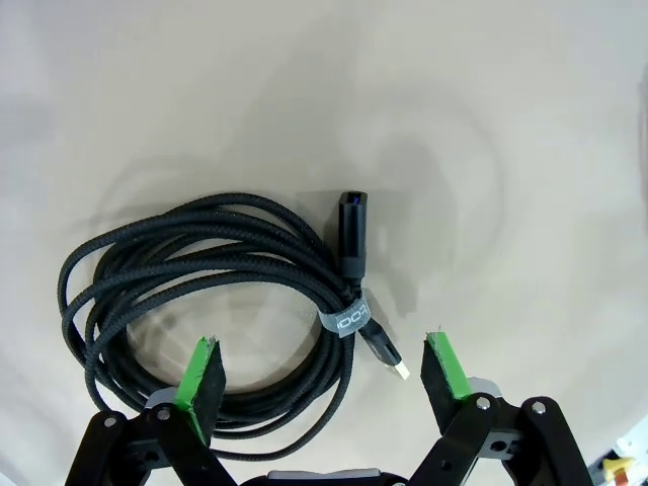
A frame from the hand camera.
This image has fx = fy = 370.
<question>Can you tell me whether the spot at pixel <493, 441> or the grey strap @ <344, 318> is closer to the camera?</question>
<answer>The spot at pixel <493, 441>.</answer>
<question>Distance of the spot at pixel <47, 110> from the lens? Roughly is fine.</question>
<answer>4 in.</answer>
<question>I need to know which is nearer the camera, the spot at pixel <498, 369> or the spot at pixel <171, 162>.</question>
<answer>The spot at pixel <171, 162>.</answer>
